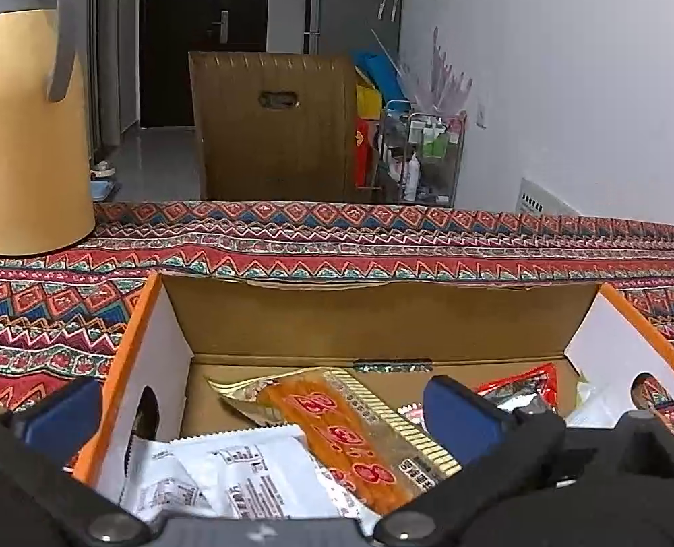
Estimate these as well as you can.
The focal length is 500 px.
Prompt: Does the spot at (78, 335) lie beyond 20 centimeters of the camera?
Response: yes

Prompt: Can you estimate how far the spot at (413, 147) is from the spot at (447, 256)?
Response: approximately 156.3 centimeters

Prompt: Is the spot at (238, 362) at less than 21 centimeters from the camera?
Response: no

